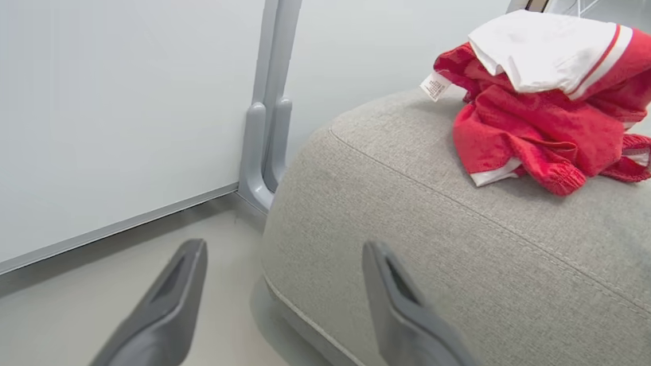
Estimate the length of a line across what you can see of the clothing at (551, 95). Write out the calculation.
True size ≈ 14.4 cm
Edge pixels: (541, 186), (561, 15)
Apparent size = √((561 - 541)² + (186 - 15)²) = 172 px
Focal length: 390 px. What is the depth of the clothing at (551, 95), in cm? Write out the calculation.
Depth = focal length · true size / apparent size = 390 · 14.4 / 172 = 32.7 cm
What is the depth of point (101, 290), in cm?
59.5
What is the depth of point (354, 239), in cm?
38.4
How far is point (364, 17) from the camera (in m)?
0.75
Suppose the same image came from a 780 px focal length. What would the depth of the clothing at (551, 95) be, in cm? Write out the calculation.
Depth = focal length · true size / apparent size = 780 · 14.4 / 172 = 65.3 cm
